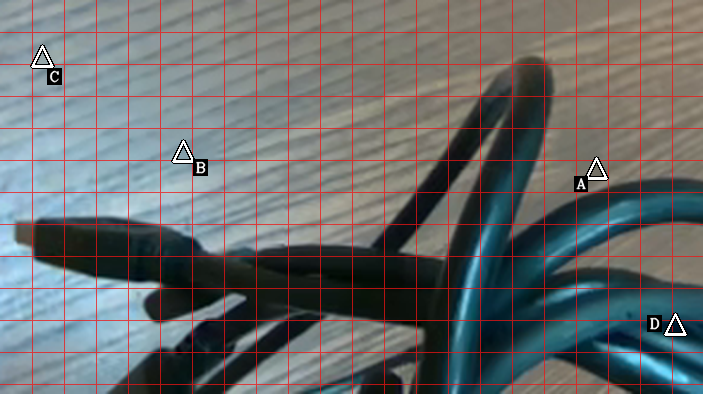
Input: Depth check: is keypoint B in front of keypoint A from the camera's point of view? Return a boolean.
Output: true
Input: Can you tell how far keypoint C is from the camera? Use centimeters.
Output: 30.9
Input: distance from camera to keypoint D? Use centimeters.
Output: 8.9
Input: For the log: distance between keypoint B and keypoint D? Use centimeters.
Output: 25.6
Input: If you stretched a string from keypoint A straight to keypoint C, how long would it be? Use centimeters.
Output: 26.6
